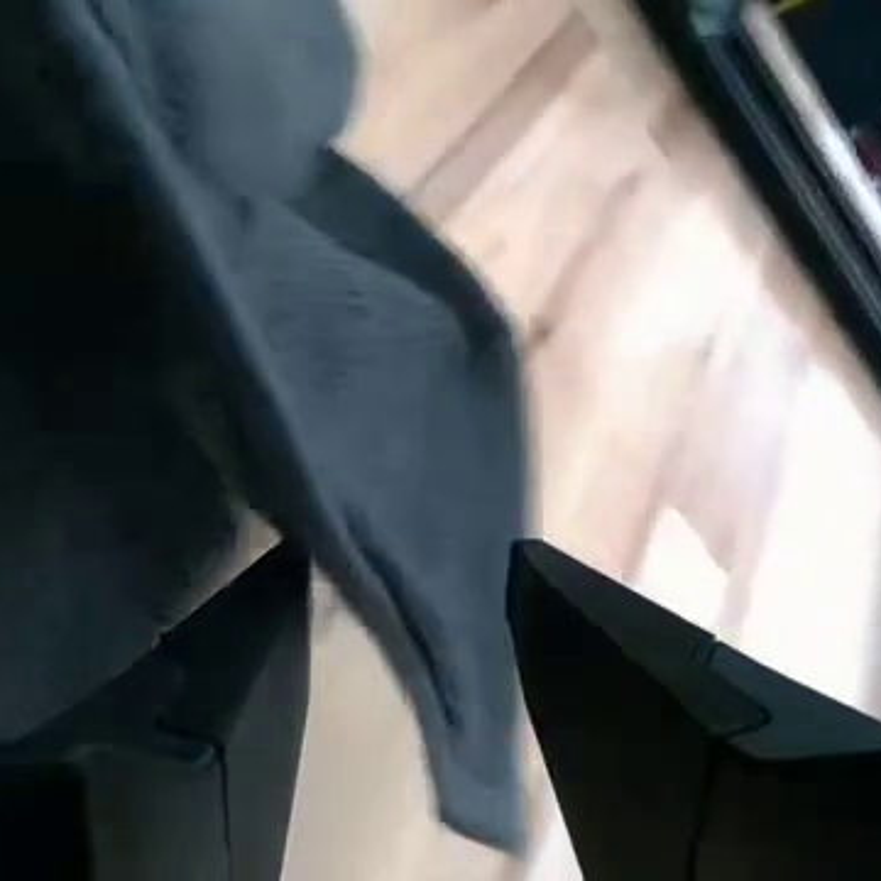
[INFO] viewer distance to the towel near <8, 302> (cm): 16
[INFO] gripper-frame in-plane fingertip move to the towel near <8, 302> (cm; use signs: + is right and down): -8, -3
